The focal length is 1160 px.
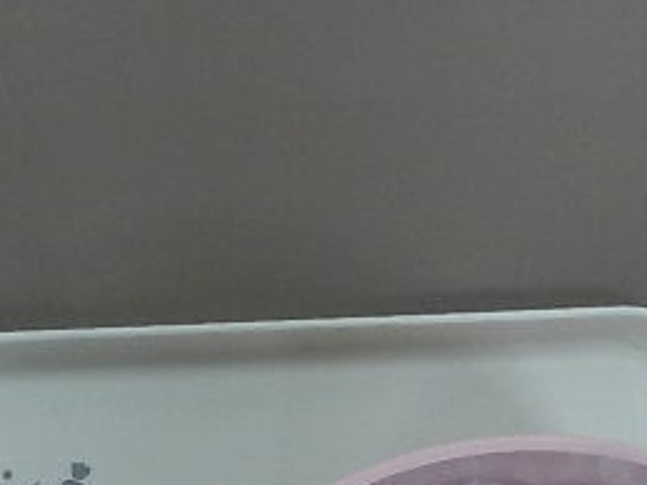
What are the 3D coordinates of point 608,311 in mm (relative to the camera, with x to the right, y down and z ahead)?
(85, 21, 343)

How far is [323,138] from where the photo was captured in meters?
0.36

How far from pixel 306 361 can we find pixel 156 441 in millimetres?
49

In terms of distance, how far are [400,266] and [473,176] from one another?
3.6cm

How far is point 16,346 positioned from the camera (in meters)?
0.34

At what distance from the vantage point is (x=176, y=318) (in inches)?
13.65

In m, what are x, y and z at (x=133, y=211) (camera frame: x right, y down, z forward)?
(-0.056, -0.009, 0.351)

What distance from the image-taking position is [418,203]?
0.35 metres

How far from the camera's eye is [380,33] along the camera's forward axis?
36.2cm

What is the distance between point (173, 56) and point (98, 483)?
0.419 feet

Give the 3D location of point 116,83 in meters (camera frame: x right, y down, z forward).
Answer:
(-0.061, -0.047, 0.356)

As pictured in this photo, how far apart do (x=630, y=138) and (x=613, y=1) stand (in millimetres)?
45

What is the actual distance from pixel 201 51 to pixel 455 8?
0.262 ft

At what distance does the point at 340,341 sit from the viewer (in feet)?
1.14

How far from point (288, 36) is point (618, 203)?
0.12 m

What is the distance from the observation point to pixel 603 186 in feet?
1.18

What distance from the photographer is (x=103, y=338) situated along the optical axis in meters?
0.34

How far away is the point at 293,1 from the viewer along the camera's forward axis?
362 millimetres
